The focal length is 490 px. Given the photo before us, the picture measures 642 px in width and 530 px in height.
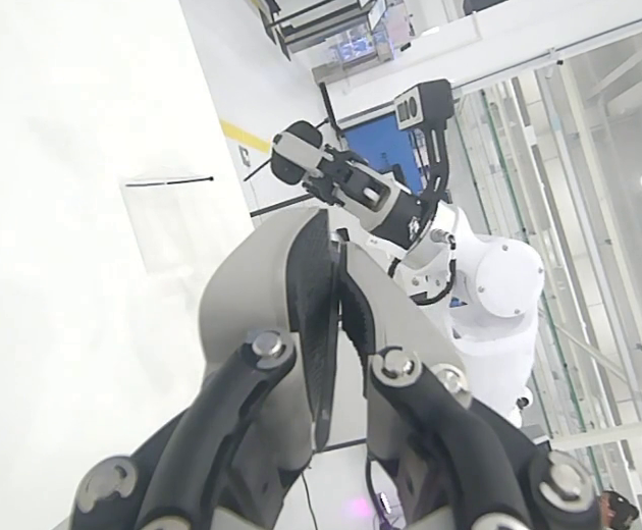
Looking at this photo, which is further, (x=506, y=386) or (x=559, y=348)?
(x=559, y=348)

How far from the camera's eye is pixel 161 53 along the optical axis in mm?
557

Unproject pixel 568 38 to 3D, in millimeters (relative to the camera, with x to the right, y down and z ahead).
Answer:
(1797, -1648, 3198)

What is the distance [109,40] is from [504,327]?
0.486 m

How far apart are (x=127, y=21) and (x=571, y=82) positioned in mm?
5117

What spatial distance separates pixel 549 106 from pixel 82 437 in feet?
17.631

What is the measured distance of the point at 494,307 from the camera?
418 mm

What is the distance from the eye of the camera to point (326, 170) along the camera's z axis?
39.3 centimetres

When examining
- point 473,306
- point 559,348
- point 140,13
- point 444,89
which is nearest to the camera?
point 444,89

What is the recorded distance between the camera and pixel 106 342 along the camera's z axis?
0.347 meters

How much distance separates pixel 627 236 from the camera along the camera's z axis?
4.652 m

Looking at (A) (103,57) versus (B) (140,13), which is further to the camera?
(B) (140,13)

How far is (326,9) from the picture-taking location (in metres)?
3.447

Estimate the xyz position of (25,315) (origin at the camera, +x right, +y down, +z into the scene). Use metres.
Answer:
(-0.184, 0.031, 0.292)

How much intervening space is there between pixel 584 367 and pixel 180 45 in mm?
5608

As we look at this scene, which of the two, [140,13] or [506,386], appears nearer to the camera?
[506,386]

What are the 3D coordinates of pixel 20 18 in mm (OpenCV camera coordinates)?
(-235, -193, 355)

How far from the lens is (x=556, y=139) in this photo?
4706 millimetres

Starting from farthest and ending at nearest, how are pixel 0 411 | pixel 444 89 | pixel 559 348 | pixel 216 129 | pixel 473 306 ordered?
1. pixel 559 348
2. pixel 216 129
3. pixel 473 306
4. pixel 444 89
5. pixel 0 411

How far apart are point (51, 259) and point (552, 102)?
17.582 ft

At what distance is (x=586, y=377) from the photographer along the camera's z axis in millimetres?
5069

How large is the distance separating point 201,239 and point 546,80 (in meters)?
5.197

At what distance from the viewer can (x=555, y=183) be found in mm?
4848
